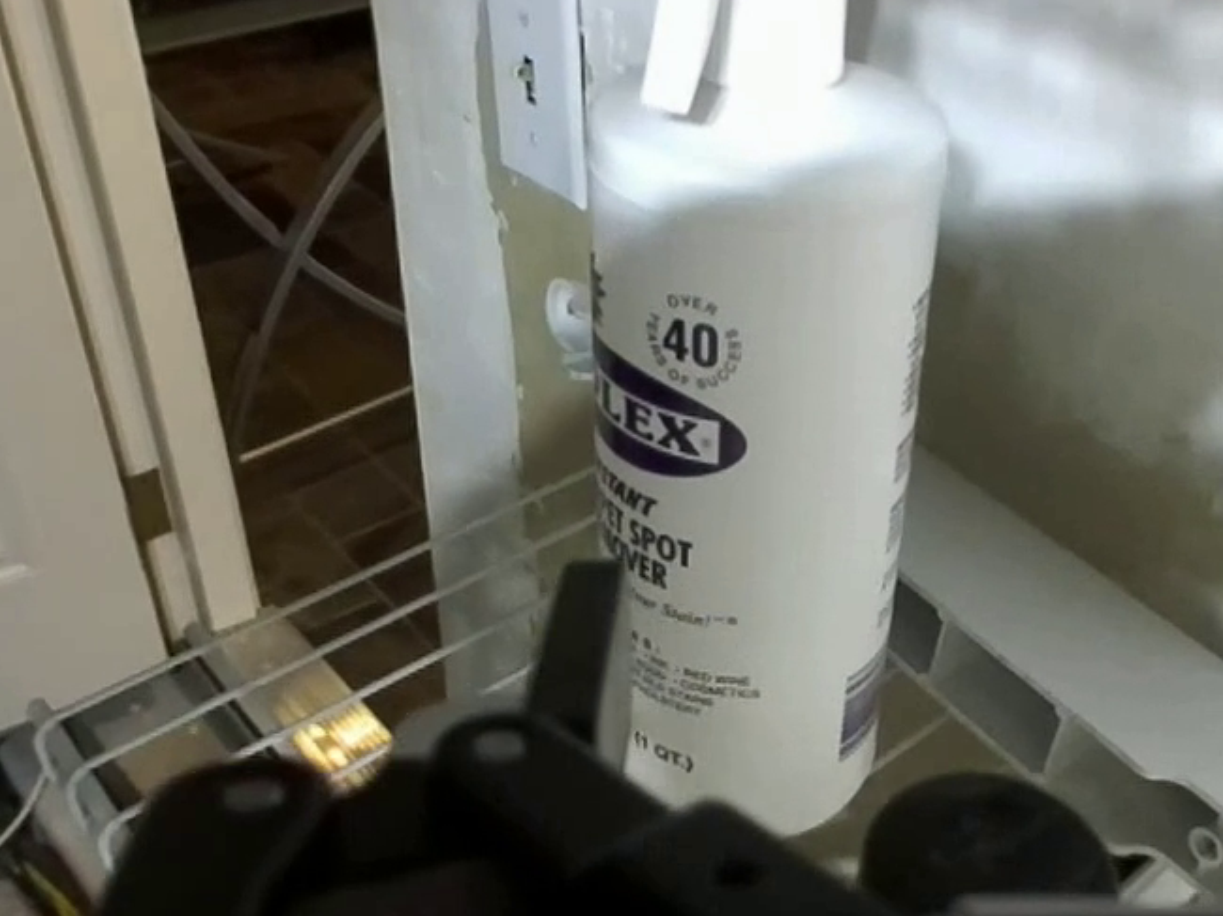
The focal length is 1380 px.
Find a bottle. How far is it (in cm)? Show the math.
Position in the image: (766, 151)
Edges: (591, 302), (926, 302)
Size in pixels = 926 − 591 = 335 px
Real size ≈ 7.4 cm
Depth = focal length × real size ÷ size in pixels = 1380 × 7.4 ÷ 335 = 30.5 cm
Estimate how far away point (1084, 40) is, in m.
0.420
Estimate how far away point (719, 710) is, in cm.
35.1
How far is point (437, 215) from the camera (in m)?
0.774
